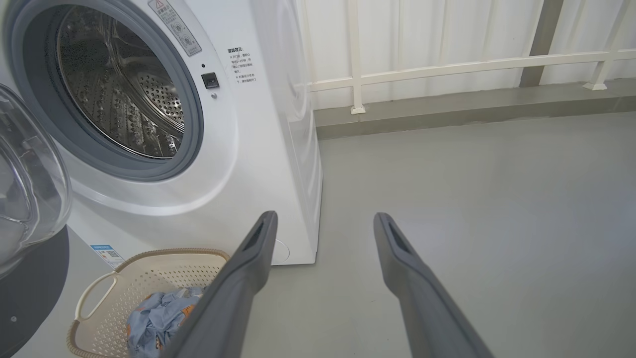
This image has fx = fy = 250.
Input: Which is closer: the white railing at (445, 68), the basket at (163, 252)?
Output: The basket, by the look of it.
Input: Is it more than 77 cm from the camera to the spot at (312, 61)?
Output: Yes
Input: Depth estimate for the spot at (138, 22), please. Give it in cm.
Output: Somewhere near 31.8 cm.
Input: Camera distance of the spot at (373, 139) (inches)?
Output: It's about 42.7 in away.
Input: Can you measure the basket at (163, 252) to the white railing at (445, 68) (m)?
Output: About 1.206 m.
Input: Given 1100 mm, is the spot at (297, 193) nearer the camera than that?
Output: Yes
